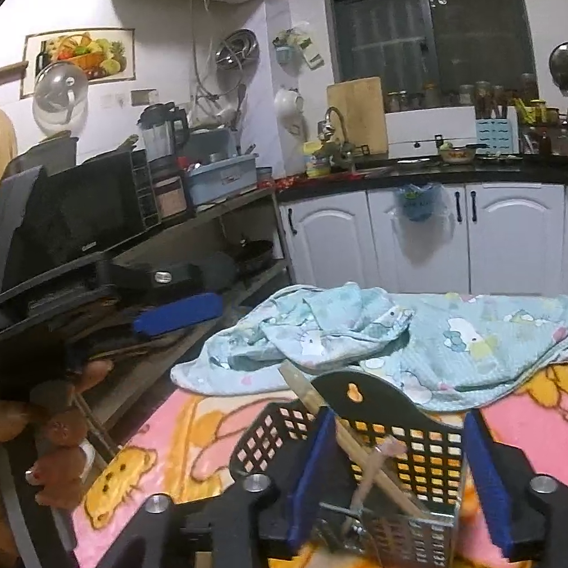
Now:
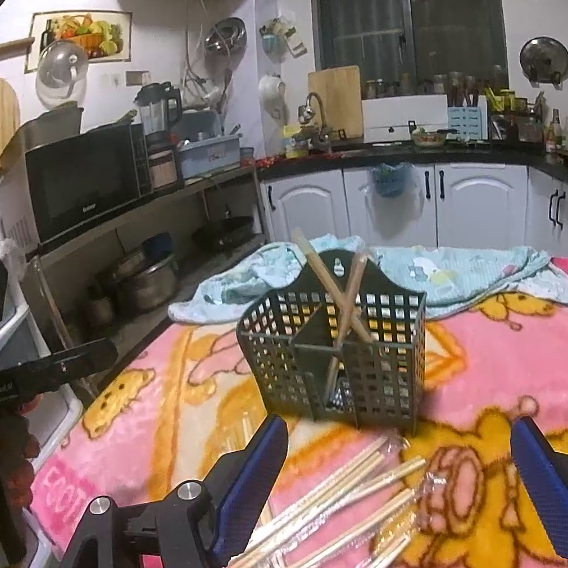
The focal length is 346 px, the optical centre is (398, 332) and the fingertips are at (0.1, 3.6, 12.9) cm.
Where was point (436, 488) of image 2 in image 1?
out of view
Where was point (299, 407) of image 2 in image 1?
[313, 538]
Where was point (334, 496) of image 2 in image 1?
out of view
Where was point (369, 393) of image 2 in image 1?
[395, 547]
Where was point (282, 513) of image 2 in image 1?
out of view
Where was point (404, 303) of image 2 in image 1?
[441, 440]
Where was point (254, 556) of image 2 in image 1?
out of view
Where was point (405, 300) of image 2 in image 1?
[443, 436]
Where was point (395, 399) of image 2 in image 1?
[428, 555]
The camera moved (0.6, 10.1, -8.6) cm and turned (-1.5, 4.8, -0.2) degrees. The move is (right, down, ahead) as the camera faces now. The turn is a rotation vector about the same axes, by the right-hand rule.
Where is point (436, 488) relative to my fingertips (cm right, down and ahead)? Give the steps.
In image 1: out of view, so can't triangulate
Depth ≈ 27.7 cm
Right of the camera ≈ 3.3 cm
Down from the camera ≈ 13.5 cm
From the fingertips = (right, down, depth) - fingertips = (3.3, 13.5, 27.7) - (0.1, 3.6, 12.9) = (3.2, 9.9, 14.8) cm
Between the fingers? no
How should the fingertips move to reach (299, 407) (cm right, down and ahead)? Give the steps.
In image 1: (313, 538)
Lens distortion: too large to triangulate
Depth ≈ 35.2 cm
Right of the camera ≈ -10.6 cm
Down from the camera ≈ 8.0 cm
From the fingertips = (right, down, depth) - fingertips = (-10.6, 8.0, 35.2) - (0.1, 3.6, 12.9) = (-10.7, 4.4, 22.3) cm
Between the fingers? no
